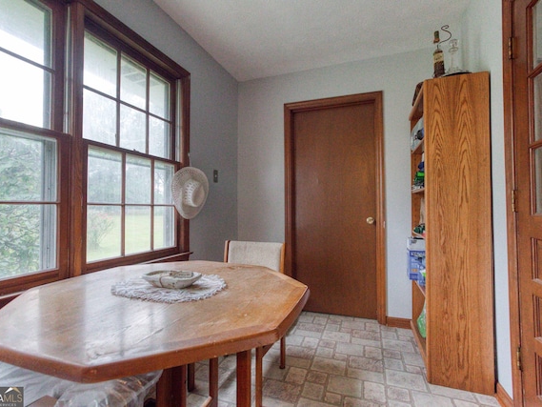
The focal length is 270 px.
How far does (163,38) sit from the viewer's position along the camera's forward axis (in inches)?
78.8

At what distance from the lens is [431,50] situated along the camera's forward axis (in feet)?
7.99

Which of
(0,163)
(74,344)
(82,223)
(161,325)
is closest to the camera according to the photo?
(74,344)

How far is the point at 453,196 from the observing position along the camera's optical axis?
1.63 m

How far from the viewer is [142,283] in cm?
116

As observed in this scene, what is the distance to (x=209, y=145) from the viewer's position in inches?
101

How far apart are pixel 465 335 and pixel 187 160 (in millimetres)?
2282

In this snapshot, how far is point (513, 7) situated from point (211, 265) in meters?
2.12

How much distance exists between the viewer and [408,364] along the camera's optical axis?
1838 mm

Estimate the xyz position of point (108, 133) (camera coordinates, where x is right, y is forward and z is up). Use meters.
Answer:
(-1.04, 1.67, 0.44)

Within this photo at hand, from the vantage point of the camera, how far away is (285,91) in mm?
2932

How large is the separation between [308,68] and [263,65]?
48cm

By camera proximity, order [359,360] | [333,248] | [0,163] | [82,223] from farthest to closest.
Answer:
[333,248], [359,360], [82,223], [0,163]

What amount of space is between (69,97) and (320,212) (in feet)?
7.37

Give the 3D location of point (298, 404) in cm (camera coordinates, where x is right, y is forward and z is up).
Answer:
(15, 145, -110)

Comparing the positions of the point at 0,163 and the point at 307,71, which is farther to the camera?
the point at 307,71

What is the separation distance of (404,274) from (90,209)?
2568 mm

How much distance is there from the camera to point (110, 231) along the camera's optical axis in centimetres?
168

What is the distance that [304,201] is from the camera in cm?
290

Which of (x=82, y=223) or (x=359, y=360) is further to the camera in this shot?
(x=359, y=360)

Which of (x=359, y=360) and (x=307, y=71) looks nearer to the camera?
(x=359, y=360)

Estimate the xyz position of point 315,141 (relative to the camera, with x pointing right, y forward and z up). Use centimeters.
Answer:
(48, 286, 67)

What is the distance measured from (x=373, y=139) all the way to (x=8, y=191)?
107 inches
